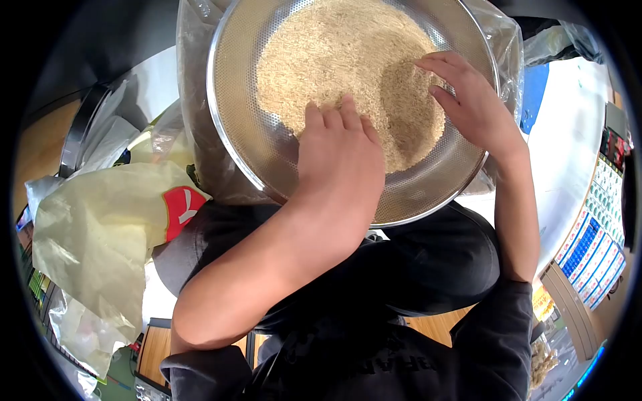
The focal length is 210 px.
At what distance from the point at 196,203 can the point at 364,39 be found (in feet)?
0.971

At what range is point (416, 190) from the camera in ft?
0.831

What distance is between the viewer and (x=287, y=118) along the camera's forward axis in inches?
10.43

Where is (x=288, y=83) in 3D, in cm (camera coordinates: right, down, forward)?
(-4.9, -15.5, 23.6)

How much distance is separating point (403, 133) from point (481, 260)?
0.691 feet

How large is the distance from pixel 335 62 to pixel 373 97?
0.073 meters

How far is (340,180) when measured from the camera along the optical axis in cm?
14.4

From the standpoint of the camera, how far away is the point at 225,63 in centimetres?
16.5

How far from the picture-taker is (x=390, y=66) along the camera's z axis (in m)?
0.244

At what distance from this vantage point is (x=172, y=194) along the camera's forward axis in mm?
166

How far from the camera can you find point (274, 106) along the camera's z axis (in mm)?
251

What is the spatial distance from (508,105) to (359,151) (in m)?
0.320

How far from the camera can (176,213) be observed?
6.43 inches

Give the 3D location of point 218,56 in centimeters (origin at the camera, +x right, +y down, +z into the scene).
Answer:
(-10.9, -14.8, 15.0)

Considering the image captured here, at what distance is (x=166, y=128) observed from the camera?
0.304 metres

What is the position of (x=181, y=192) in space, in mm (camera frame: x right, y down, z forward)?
(-154, -9, 180)
